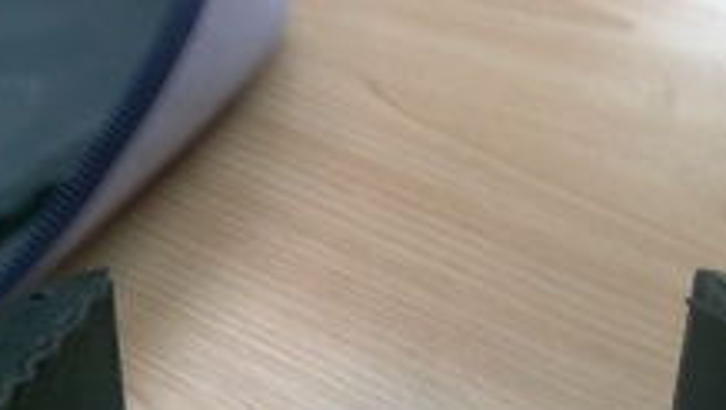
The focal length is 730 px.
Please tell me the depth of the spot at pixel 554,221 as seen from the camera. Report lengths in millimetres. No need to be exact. 167 mm
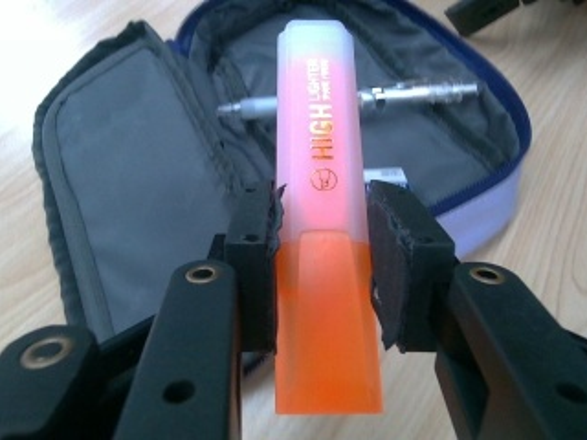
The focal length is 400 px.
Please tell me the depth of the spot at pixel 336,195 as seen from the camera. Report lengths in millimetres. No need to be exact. 99 mm
